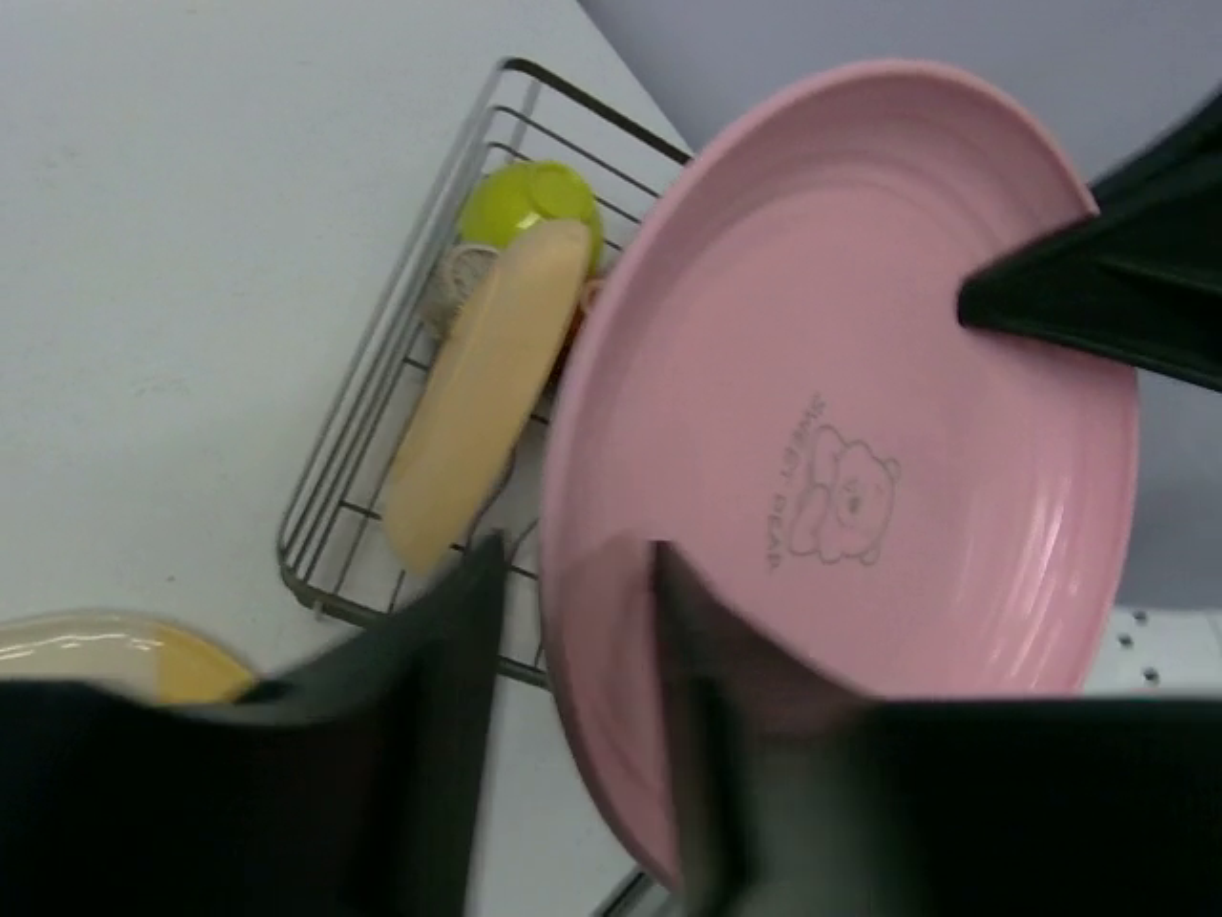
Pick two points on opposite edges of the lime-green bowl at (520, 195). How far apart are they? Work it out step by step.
Actual size ≈ 9.1 cm
Edge pixels: (473, 193), (599, 222)
Size in pixels = √((599 − 473)² + (222 − 193)²) = 129 px
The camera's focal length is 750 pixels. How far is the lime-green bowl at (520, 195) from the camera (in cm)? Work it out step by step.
Depth = focal length × actual size / size in pixels = 750 × 9.1 / 129 = 52.9 cm
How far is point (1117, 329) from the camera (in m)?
0.205
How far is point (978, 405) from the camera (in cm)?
22.4
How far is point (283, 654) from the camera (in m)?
0.398
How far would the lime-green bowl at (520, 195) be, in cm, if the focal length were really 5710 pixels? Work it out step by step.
Depth = focal length × actual size / size in pixels = 5710 × 9.1 / 129 = 402.8 cm
